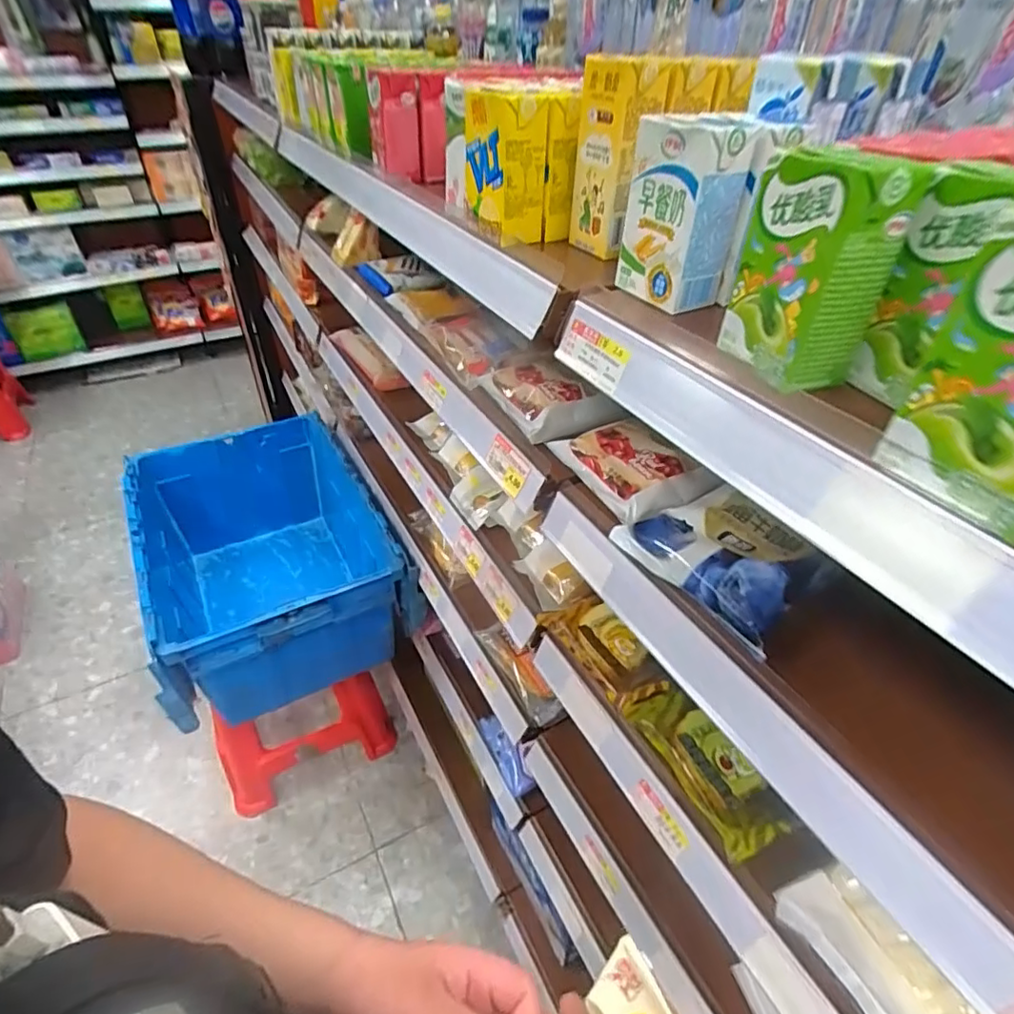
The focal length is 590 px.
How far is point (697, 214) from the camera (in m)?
0.37
